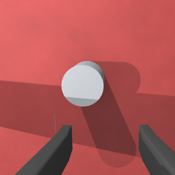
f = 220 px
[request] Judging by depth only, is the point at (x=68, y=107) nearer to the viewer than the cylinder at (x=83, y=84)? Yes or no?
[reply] No.
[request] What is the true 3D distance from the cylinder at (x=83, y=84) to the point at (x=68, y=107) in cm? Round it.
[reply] 8cm.
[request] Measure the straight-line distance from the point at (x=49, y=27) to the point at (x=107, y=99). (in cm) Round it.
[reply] 12cm.
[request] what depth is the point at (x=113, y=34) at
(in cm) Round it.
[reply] 28cm.
